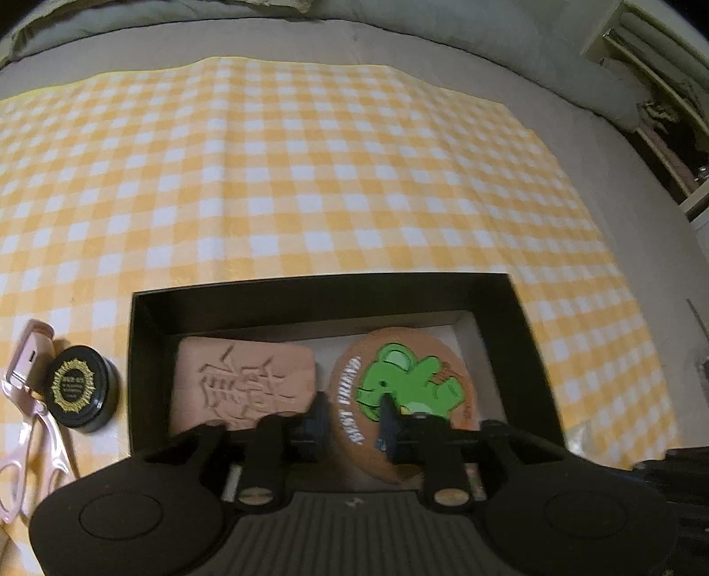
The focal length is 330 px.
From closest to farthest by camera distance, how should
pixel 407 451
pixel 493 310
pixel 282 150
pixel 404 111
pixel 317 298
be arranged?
pixel 407 451 < pixel 317 298 < pixel 493 310 < pixel 282 150 < pixel 404 111

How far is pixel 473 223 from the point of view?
289 mm

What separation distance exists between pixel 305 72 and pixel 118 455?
1.513ft

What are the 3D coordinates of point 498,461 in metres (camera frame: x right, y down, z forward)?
(0.037, 0.034, 0.073)

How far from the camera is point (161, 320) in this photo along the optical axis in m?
0.147

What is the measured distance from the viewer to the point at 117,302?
0.175 m

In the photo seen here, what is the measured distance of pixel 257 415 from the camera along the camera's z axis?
157 millimetres

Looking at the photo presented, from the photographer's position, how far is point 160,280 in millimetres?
190

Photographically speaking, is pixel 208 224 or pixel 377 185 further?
pixel 377 185

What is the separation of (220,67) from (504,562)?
496 mm

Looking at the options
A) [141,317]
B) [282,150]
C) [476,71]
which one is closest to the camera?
[141,317]

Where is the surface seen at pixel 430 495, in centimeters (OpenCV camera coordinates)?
(1.6, 3.5, 6.2)

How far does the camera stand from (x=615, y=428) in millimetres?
242

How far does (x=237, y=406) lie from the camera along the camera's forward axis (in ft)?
0.515

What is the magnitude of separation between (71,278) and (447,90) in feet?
1.874

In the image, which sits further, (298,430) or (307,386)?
(307,386)

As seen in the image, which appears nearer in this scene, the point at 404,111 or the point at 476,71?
the point at 404,111

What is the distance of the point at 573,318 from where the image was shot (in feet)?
0.919

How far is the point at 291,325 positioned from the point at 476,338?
0.119 meters

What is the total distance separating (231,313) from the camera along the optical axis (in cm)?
15.7

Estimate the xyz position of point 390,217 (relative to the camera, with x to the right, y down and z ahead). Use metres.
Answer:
(0.031, -0.089, 0.262)

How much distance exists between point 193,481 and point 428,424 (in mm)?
71

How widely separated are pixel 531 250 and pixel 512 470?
29.9 cm
